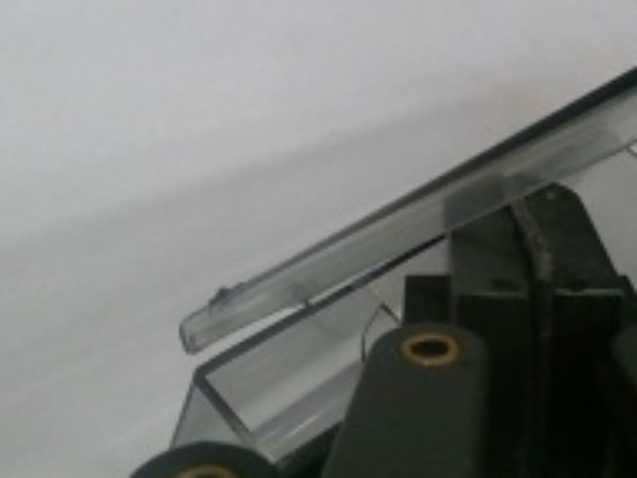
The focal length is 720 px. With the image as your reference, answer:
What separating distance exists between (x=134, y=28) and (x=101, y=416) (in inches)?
5.99

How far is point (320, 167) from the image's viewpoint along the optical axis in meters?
0.253

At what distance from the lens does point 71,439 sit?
0.547ft

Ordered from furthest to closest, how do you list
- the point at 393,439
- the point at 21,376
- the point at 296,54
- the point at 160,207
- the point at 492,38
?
the point at 492,38
the point at 296,54
the point at 160,207
the point at 21,376
the point at 393,439

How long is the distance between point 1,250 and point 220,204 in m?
0.061

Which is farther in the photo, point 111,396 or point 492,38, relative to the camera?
point 492,38

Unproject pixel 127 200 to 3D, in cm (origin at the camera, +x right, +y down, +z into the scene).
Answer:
(-5.3, -1.1, 21.7)

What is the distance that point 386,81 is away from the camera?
30.5cm

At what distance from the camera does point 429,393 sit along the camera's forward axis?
0.218 feet

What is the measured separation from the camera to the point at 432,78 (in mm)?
319

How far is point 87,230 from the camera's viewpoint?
8.09 inches

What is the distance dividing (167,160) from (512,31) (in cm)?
23.1

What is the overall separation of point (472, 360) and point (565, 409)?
16mm

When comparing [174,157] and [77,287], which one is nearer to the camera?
[77,287]

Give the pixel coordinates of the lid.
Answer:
(608,101)

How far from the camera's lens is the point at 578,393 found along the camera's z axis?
78 mm

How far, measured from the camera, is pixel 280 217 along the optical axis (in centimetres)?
23.1

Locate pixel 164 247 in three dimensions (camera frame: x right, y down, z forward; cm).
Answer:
(-4.2, 0.2, 21.0)
